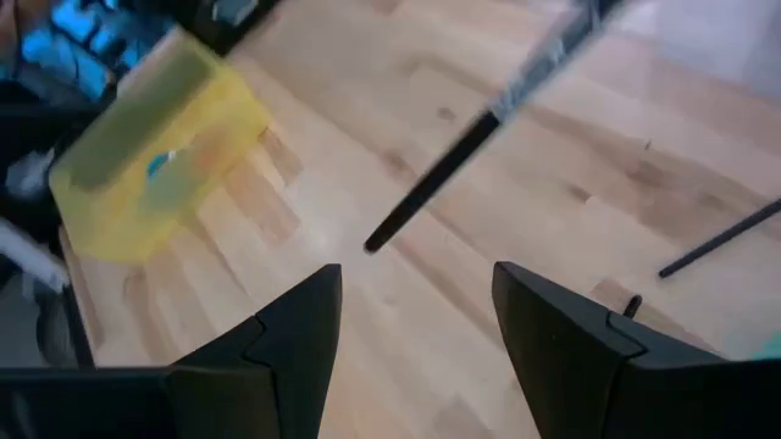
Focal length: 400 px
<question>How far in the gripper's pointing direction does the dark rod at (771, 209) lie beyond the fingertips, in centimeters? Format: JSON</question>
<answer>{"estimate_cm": 14.1}</answer>
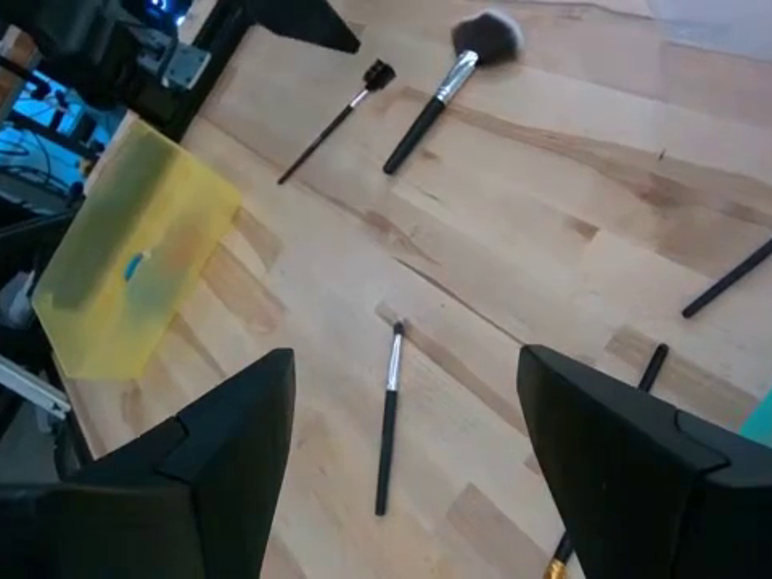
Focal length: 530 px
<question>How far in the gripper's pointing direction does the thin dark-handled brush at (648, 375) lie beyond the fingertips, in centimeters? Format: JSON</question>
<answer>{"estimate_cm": 15.3}</answer>
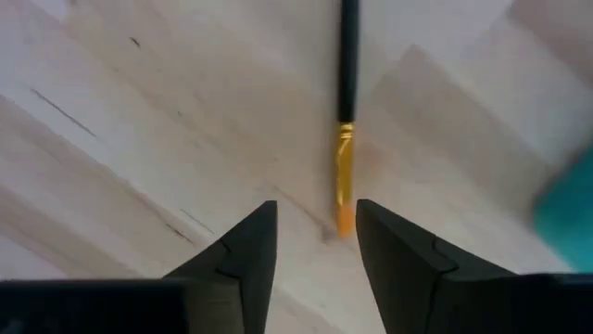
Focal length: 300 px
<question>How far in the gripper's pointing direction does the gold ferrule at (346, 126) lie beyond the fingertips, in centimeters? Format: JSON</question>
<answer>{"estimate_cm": 3.4}</answer>
